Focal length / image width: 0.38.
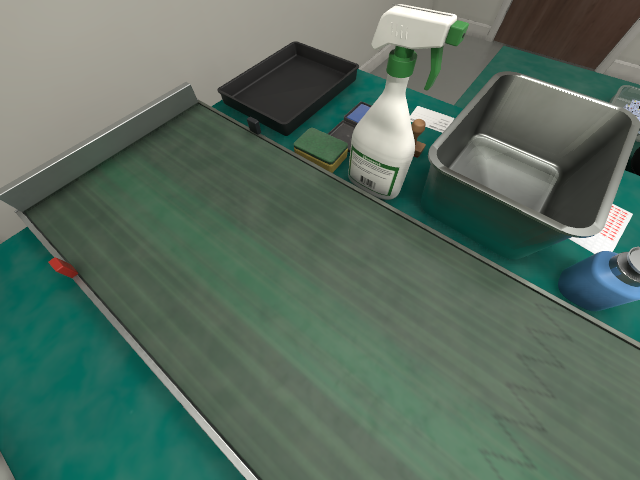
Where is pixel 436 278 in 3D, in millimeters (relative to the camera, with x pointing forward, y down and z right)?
(378, 56, 169)

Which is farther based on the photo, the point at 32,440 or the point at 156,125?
the point at 156,125

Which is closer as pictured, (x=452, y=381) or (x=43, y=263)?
(x=452, y=381)

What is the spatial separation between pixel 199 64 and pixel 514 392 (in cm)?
129.7

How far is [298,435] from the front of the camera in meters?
0.29

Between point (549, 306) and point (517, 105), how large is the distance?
378mm

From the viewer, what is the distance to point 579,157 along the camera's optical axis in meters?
0.47

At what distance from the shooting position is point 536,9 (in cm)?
196.6

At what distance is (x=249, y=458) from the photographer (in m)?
0.28

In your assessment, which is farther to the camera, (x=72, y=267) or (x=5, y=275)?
(x=5, y=275)

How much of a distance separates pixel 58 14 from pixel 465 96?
1.10 meters

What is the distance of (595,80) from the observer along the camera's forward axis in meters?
0.78

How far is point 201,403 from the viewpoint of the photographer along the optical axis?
30.7 cm

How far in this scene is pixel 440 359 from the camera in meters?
0.33

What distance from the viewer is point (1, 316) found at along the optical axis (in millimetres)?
390

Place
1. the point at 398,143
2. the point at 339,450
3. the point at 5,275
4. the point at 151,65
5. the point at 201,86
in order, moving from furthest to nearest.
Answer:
1. the point at 201,86
2. the point at 151,65
3. the point at 5,275
4. the point at 398,143
5. the point at 339,450

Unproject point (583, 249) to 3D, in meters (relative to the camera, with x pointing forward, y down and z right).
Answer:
(0.428, 0.016, 0.433)

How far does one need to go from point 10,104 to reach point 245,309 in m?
0.89

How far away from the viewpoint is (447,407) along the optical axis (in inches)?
11.84

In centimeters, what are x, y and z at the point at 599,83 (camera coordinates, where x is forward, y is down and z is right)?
(77.2, -46.4, 83.0)

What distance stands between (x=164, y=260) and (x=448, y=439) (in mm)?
440

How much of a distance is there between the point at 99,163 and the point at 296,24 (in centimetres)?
121.4

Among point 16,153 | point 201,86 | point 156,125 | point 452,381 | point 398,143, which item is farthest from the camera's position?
point 201,86
